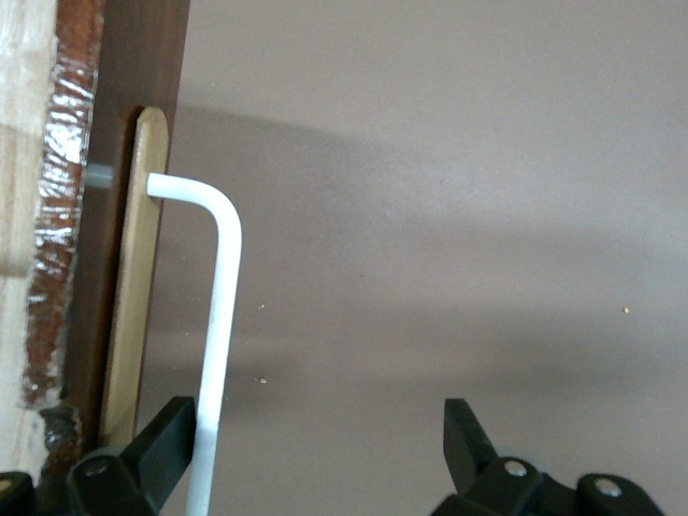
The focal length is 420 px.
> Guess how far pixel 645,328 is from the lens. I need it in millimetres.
373 mm
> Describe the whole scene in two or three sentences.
A curved white handle is mounted on a light wooden strip attached to a dark brown wooden panel at the left. Behind it is a plain grey-brown surface with a few tiny specks on it. Two black gripper fingers reach in from the bottom of the view.
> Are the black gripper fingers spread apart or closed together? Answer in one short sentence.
The gripper fingers are spread apart.
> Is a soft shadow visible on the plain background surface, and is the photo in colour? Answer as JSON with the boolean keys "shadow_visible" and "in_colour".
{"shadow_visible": true, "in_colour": true}
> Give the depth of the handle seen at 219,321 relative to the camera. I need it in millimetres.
129 mm
